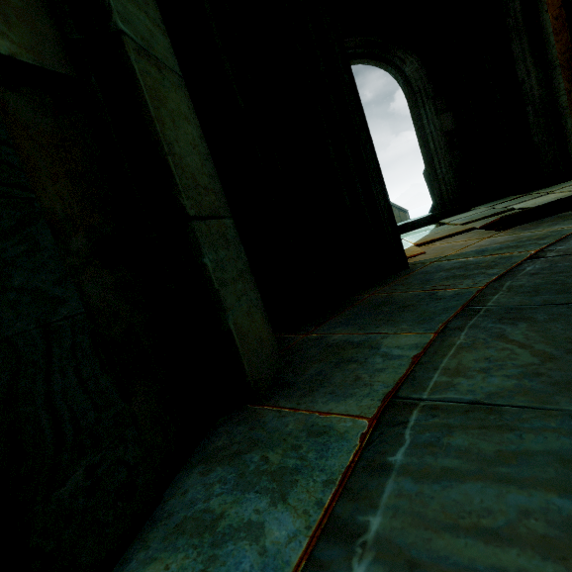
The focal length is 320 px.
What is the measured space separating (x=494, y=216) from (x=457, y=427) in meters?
5.07

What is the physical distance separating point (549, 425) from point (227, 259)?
53.7 inches

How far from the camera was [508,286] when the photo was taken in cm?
189

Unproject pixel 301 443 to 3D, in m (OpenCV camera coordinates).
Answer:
(0.05, 0.54, 1.10)

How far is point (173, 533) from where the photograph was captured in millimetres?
901

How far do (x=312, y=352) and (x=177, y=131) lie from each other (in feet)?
4.56

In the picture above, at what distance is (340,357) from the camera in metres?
1.70

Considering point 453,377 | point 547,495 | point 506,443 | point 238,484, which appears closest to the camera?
point 547,495

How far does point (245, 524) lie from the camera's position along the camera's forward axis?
852 millimetres

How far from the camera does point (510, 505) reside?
67 cm

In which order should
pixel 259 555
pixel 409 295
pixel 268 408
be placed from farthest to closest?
pixel 409 295 → pixel 268 408 → pixel 259 555

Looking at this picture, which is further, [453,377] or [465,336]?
[465,336]

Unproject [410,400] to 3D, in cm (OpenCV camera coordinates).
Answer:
(44, 41, 114)

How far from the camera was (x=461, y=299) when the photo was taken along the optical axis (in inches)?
76.5

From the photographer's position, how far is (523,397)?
967 millimetres

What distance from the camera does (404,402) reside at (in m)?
1.14

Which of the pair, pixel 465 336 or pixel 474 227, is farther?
pixel 474 227

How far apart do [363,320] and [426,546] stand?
1.58 metres

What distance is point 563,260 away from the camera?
2005 mm

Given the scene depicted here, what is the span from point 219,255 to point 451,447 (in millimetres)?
1196

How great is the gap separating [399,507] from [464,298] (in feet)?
4.96

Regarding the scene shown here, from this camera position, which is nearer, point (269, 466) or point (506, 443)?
point (506, 443)

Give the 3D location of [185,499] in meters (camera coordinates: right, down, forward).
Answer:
(-0.33, 0.68, 1.02)
